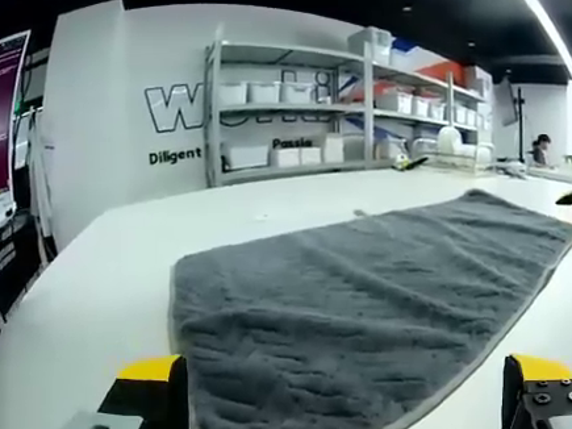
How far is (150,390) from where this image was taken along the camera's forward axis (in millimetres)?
85

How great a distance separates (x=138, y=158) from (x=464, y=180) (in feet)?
8.46

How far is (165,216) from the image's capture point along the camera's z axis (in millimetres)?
693

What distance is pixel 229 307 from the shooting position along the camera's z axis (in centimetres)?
24.0

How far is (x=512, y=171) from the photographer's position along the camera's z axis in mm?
1291

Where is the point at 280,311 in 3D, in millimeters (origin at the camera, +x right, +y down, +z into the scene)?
(-6, 80, 224)

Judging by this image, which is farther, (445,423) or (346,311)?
(346,311)

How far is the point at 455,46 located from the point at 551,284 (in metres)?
4.91

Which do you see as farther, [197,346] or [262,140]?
[262,140]

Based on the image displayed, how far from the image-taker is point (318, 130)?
310.6 centimetres

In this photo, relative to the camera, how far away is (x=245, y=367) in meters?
0.17

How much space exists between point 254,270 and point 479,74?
5.72m

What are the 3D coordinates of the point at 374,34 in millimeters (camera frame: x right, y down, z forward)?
(839, -1996, 2491)

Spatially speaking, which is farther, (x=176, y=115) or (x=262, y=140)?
(x=262, y=140)

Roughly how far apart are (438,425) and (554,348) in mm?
127

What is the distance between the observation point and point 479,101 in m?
3.77

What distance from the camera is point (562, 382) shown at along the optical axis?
0.05 meters

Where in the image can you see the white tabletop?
[101,279]
